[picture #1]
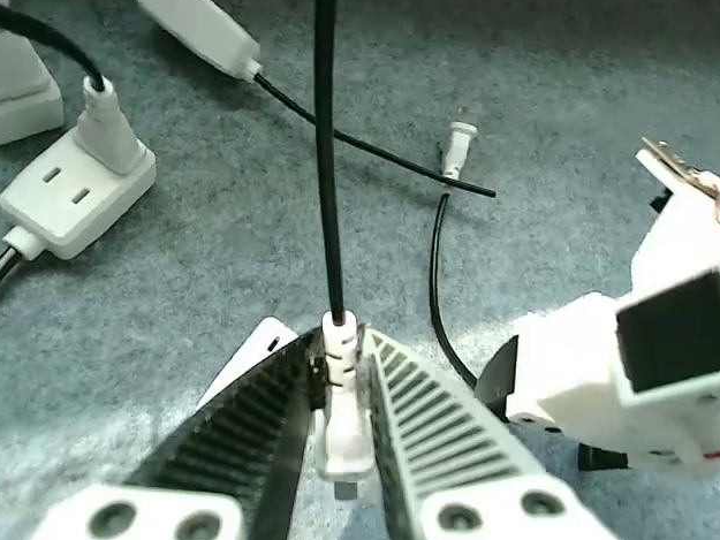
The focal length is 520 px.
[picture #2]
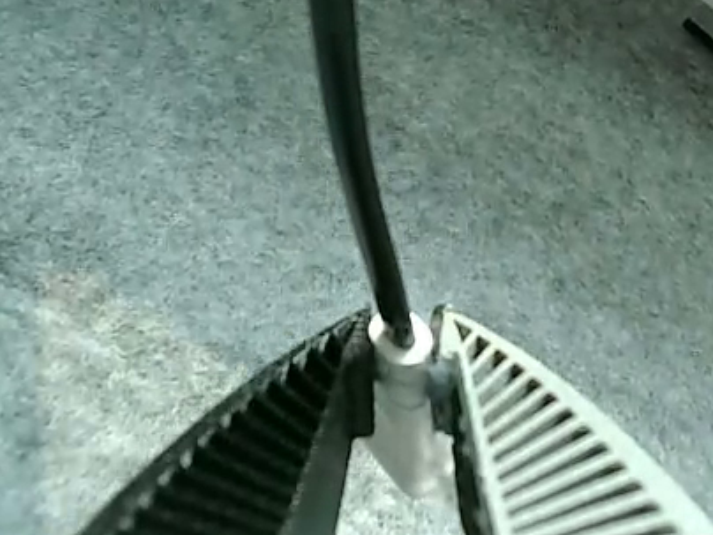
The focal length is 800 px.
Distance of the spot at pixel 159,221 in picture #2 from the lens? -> Approximately 0.202m.
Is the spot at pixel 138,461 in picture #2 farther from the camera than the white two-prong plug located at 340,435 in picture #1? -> Yes.
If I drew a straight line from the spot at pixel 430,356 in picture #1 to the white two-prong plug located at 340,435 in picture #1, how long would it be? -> Approximately 0.114m.
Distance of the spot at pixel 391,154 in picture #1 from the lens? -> Approximately 0.254m.
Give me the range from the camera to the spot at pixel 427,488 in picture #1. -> Approximately 0.081m.
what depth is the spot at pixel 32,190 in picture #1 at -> Approximately 0.179m.
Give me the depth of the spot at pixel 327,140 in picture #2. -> Approximately 0.234m.
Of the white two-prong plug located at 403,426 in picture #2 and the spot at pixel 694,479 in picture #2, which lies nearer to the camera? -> The white two-prong plug located at 403,426 in picture #2.
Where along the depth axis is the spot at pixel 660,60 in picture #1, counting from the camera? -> Approximately 0.414m.
